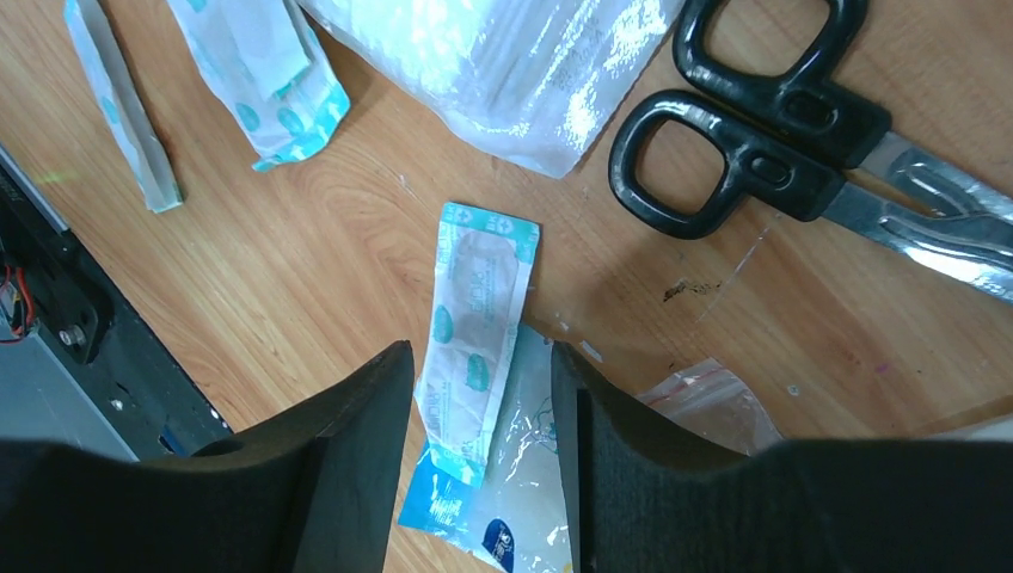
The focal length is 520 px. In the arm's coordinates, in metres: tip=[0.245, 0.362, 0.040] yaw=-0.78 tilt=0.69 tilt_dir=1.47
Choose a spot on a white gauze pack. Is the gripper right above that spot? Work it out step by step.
White gauze pack: at (486, 245)
Where the gripper would land: (497, 337)
Error right in the picture ≈ -0.006 m
Error up in the picture ≈ 0.026 m
Picture right, in the arm's axes = (cos(yaw), sin(yaw)) = (cos(-0.78), sin(-0.78)) = (0.711, -0.703)
Picture up, in the arm's axes = (-sin(yaw), cos(yaw)) = (0.703, 0.711)
Move = error right × picture right + error up × picture up = -0.006 × (0.711, -0.703) + 0.026 × (0.703, 0.711) = (0.014, 0.023) m
New position = tip + move = (0.245, 0.362) + (0.014, 0.023) = (0.259, 0.385) m
Distance to move = √(0.014² + 0.023²) = 0.027 m
Lined up (within 0.02 m)? 0.027 ≥ 0.02, so no
